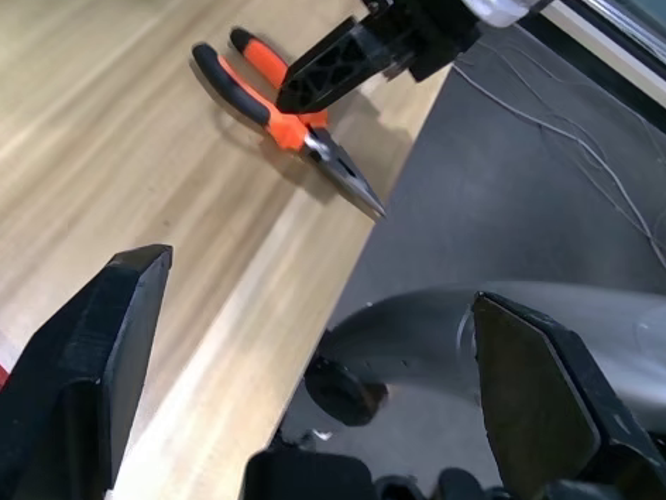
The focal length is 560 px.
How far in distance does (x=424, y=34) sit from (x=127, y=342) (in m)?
0.265

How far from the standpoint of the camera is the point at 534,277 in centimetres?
130.0

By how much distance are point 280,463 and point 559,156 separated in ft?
5.330

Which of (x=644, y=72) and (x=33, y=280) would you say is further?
(x=644, y=72)

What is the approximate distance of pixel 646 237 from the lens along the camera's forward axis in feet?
4.971

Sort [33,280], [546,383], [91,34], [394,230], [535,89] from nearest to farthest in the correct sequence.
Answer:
1. [546,383]
2. [33,280]
3. [91,34]
4. [394,230]
5. [535,89]

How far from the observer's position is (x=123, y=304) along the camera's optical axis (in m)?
0.092

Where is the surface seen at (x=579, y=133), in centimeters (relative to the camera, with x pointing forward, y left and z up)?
(164.2, -69.3, 33.0)

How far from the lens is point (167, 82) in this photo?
0.356 metres

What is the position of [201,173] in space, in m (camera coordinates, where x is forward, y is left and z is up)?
(0.329, 0.079, 0.046)

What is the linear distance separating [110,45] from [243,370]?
231mm

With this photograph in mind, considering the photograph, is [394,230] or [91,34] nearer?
[91,34]

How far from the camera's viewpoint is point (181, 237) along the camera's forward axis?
0.992 ft

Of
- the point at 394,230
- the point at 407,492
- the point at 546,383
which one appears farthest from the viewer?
the point at 394,230

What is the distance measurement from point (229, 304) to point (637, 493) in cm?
23.2

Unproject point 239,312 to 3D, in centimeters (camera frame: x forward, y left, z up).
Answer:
(29.1, 5.0, -3.3)

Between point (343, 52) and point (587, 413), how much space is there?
0.859 feet

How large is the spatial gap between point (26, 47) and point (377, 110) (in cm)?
24.0

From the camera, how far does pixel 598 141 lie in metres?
1.671

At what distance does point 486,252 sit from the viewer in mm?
1279

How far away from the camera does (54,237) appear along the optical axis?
0.276 metres

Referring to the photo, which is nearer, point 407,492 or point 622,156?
point 407,492

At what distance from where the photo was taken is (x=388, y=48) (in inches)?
12.17
